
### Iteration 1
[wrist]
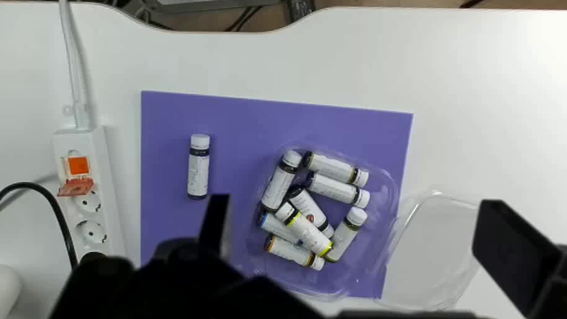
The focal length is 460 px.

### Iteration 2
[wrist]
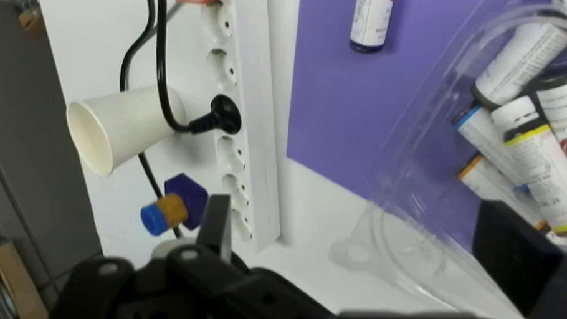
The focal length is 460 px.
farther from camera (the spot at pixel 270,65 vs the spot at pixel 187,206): spot at pixel 187,206
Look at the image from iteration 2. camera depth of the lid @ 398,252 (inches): 16.0
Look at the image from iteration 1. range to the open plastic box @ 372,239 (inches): 23.8
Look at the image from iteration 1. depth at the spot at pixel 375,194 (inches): 23.0
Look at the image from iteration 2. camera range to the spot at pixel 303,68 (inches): 15.4
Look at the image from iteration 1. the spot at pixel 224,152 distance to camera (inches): 22.0
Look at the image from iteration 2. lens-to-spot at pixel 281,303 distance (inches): 3.6
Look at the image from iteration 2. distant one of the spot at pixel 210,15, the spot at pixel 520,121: spot at pixel 210,15
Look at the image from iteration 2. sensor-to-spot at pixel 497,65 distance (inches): 10.5
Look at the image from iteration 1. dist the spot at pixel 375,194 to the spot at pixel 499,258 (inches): 17.4
